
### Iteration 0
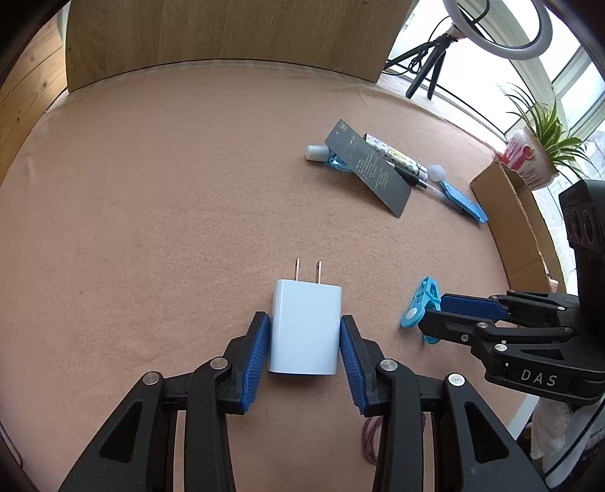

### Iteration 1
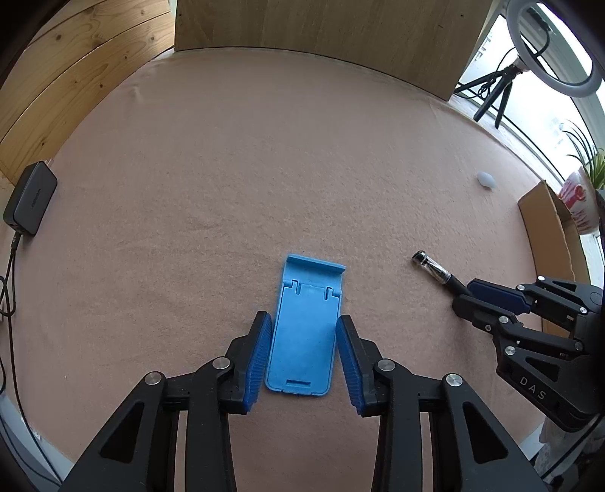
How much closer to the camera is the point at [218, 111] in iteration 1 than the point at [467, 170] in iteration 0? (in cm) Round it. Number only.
11

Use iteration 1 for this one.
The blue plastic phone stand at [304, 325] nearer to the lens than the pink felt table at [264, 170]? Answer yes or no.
yes

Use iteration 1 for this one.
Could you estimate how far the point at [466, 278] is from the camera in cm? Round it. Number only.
16

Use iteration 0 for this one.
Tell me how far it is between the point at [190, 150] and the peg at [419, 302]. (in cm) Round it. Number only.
21

